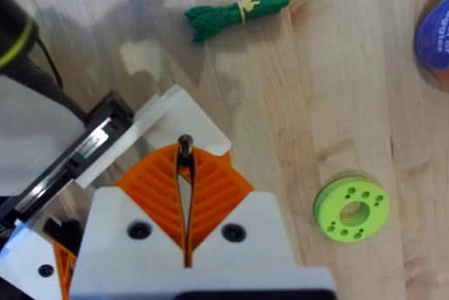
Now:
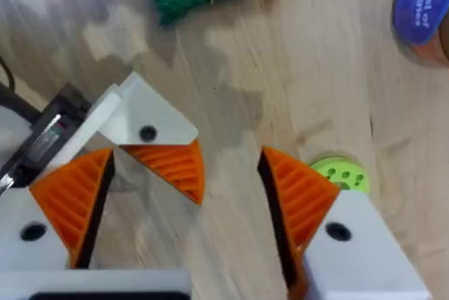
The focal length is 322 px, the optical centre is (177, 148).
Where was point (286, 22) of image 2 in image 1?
[312, 44]
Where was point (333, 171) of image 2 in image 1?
[353, 190]
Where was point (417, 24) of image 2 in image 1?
[439, 50]
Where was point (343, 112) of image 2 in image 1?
[364, 132]
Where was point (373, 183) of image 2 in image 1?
[393, 205]
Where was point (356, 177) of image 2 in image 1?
[375, 197]
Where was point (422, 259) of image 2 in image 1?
[442, 287]
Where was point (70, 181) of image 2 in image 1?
moved
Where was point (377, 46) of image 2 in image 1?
[398, 70]
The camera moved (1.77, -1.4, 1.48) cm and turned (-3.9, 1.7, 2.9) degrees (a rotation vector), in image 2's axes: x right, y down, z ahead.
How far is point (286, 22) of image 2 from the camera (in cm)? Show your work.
Same point in image 1: (312, 44)
Lens distortion: small
Without the rotation = (312, 44) rotated by (3.9, -1.7, -2.9) degrees = (298, 14)
Parallax in x = 298 - 286 = 12 px
Pixels from centre = 298 - 177 = 121 px
Depth = (focal length * move right - pixels from centre * move ahead) / parallax = (322 * 1.77 - 121 * 1.48) / 12 = (569.94 - 179.08) / 12 = 390.86 / 12 = 32.6 cm
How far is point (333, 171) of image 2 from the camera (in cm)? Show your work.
Same point in image 1: (353, 190)
Lens distortion: small
Without the rotation = (353, 190) rotated by (3.9, -1.7, -2.9) degrees = (341, 159)
Parallax in y = 159 - 171 = -12 px
Pixels from centre = 159 - 148 = 11 px
Depth = (focal length * move down - pixels from centre * move ahead) / parallax = (322 * (-1.4) - 11 * 1.48) / (-12) = (-450.8 - 16.28) / (-12) = -467.08 / (-12) = 38.9 cm
